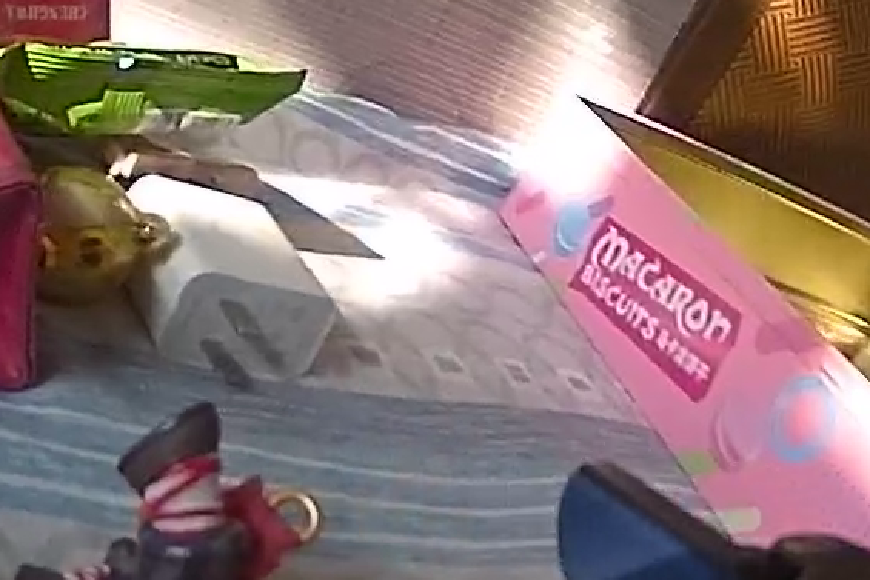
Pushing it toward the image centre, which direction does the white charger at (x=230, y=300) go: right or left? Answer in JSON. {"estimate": "right"}
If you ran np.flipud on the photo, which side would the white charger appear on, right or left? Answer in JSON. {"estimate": "left"}
